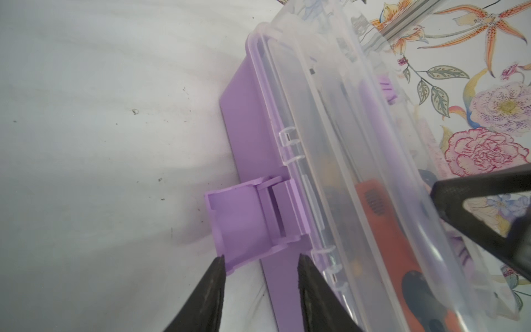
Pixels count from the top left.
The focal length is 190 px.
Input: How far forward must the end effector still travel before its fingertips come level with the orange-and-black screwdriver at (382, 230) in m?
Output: 0.014m
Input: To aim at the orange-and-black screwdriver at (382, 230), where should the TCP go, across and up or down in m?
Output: 0.067m to the right, 0.009m up
